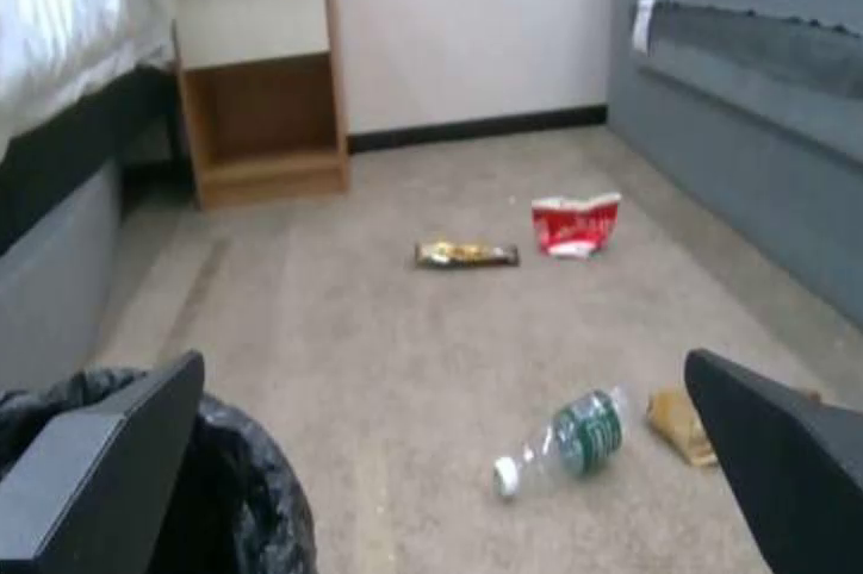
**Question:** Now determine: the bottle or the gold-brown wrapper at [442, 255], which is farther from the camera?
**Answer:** gold-brown wrapper

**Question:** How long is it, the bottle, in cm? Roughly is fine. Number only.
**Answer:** 17

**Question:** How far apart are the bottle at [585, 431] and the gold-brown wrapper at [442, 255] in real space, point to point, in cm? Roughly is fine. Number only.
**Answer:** 56

